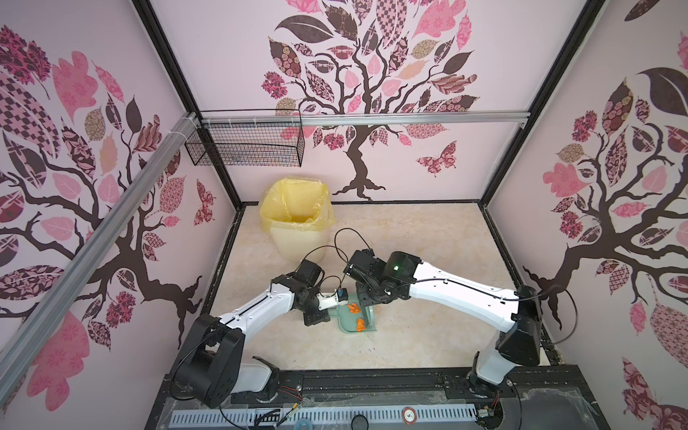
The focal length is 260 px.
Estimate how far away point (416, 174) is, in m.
1.173
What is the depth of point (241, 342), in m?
0.441
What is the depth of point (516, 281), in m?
1.021
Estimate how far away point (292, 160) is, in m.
0.884
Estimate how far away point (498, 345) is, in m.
0.479
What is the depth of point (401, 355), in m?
0.820
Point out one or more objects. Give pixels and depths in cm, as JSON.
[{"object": "black base rail", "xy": [545, 400], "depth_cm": 74.1}, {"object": "yellow bin liner bag", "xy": [287, 203], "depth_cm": 99.9}]
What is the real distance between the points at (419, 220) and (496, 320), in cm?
75.6
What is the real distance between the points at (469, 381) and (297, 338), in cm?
51.8
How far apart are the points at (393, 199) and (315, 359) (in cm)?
77.8
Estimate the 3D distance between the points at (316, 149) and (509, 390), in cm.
103.8
